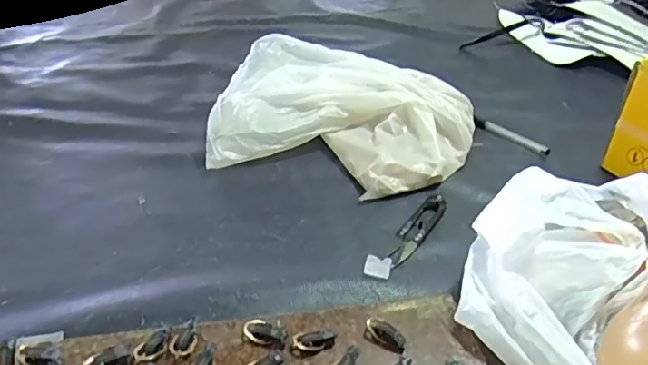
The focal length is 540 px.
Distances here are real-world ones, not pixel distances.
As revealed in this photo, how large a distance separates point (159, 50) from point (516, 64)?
0.524 meters

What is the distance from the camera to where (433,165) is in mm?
515

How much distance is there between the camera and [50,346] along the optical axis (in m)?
0.312

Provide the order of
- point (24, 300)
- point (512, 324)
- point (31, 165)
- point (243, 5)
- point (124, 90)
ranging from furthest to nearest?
point (243, 5) → point (124, 90) → point (31, 165) → point (24, 300) → point (512, 324)

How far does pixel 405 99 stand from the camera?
0.556 m

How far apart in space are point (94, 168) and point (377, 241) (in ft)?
0.894

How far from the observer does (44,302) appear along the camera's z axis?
371 millimetres

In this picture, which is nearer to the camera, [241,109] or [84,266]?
[84,266]

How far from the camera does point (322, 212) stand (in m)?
0.475

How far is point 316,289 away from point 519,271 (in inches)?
5.50

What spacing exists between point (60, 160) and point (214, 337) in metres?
0.290

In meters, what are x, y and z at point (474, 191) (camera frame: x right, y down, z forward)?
(0.145, 0.008, 0.526)

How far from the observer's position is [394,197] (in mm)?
502

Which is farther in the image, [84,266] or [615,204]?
[615,204]

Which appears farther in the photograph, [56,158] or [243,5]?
[243,5]

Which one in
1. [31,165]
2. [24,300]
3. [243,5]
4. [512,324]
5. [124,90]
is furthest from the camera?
[243,5]

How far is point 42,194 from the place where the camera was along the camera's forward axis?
473mm

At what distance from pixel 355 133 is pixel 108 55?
1.248ft

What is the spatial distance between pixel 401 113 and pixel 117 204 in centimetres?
29.5

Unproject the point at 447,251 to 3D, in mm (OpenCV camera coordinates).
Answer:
(99, 56, 436)

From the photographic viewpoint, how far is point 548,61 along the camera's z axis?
32.56 inches

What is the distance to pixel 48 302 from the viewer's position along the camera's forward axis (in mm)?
371

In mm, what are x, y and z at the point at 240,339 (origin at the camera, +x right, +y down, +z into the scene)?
(-51, 95, 331)
